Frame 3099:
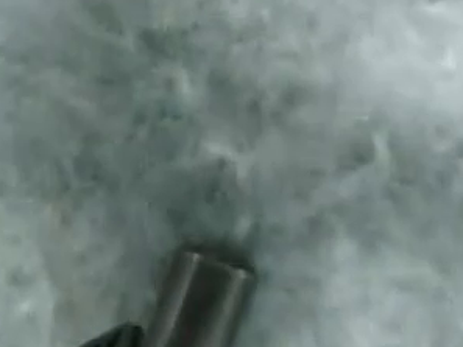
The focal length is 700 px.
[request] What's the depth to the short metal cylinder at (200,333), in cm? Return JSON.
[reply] {"answer_cm": 14.1}
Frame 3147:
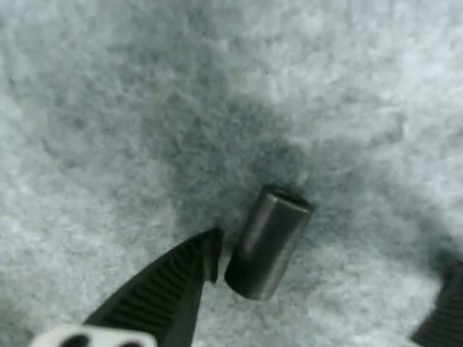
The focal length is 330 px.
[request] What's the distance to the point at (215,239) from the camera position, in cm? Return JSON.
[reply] {"answer_cm": 11.3}
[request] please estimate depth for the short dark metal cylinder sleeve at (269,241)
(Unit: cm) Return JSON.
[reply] {"answer_cm": 10.3}
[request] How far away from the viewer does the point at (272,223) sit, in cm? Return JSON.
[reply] {"answer_cm": 10.2}
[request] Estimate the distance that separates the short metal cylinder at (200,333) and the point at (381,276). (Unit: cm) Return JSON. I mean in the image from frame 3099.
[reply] {"answer_cm": 3.9}
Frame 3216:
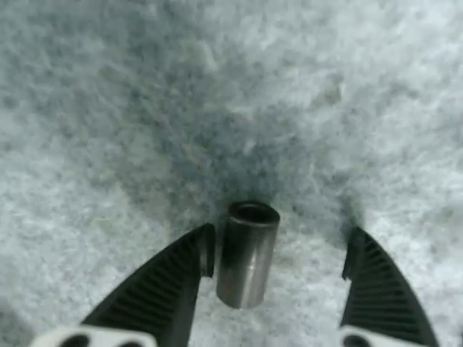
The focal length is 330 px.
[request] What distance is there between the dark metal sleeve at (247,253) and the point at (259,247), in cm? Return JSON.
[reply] {"answer_cm": 0.5}
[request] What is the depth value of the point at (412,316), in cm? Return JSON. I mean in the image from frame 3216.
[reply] {"answer_cm": 8.5}
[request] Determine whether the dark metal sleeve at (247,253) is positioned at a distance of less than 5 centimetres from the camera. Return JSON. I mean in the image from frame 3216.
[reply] {"answer": false}
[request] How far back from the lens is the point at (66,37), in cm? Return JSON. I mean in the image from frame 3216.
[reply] {"answer_cm": 10.2}
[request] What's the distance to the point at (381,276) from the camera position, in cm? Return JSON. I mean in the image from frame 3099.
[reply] {"answer_cm": 14.5}
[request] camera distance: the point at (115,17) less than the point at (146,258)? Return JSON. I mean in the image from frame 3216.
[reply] {"answer": true}
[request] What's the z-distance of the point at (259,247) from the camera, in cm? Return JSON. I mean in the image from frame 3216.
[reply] {"answer_cm": 11.2}
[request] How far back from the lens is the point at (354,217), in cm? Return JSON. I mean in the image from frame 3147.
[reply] {"answer_cm": 10.8}
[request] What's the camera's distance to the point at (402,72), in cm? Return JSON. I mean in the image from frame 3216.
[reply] {"answer_cm": 10.2}
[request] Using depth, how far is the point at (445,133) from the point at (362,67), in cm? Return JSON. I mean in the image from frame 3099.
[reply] {"answer_cm": 2.1}
